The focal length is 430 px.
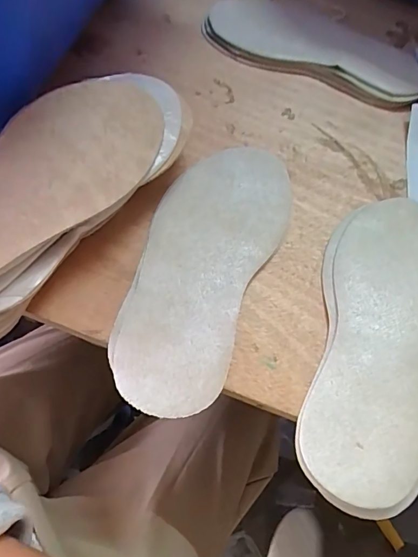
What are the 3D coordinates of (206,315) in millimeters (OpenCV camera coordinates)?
(-2, 27, 307)

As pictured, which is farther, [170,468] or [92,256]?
[170,468]

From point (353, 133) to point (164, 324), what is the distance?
0.885 feet

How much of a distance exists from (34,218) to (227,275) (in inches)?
5.62

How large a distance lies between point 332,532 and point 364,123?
2.576 feet

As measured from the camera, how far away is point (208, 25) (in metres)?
0.474

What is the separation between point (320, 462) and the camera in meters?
0.265

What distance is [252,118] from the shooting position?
42.0 centimetres

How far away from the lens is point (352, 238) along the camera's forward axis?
0.350 metres

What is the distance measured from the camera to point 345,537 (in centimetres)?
84.2

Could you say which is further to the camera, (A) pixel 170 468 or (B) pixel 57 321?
(A) pixel 170 468

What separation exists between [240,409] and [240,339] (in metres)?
0.204

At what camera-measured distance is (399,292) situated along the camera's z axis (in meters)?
0.320

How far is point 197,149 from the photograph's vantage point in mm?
400

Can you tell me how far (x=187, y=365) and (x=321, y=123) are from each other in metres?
0.281

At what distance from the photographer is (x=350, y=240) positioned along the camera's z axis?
0.349 metres

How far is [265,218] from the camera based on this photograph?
1.184ft

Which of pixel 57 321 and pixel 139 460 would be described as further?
pixel 139 460

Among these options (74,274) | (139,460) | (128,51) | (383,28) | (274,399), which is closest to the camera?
(274,399)

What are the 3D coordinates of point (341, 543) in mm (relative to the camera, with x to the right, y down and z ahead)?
(265, 531, 835)

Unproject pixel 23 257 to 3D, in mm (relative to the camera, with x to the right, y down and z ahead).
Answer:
(-124, -14, 284)

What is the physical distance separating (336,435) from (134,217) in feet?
0.730

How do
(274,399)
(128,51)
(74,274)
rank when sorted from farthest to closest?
(128,51), (74,274), (274,399)
